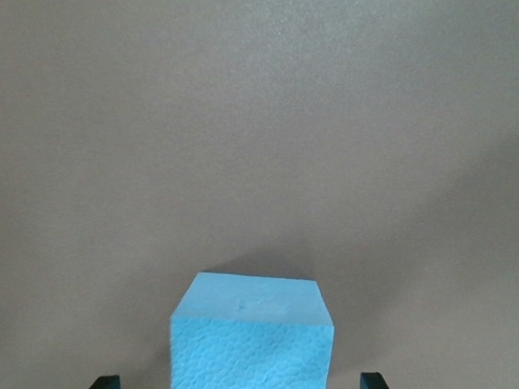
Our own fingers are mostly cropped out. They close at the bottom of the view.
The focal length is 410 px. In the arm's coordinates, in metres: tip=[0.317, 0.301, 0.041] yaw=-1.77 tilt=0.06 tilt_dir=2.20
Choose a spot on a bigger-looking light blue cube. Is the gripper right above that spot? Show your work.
Bigger-looking light blue cube: at (252, 337)
Going straight down, the gripper lands at: (241, 381)
Offset right in the image ≈ 0.006 m
Offset up in the image ≈ 0.025 m
Image right, in the arm's axes = (cos(yaw), sin(yaw)) = (cos(-1.77), sin(-1.77)) = (-0.198, -0.980)
Image up, in the arm's axes = (-sin(yaw), cos(yaw)) = (0.980, -0.198)
Move = offset right × image right + offset up × image up = 0.006 × (-0.198, -0.980) + 0.025 × (0.980, -0.198) = (0.023, -0.011) m
Target = tip + move = (0.317, 0.301) + (0.023, -0.011) = (0.340, 0.290) m
Distance to move = √(0.023² + (-0.011)²) = 0.025 m
Lined up (within 0.02 m)? 0.025 ≥ 0.02, so no
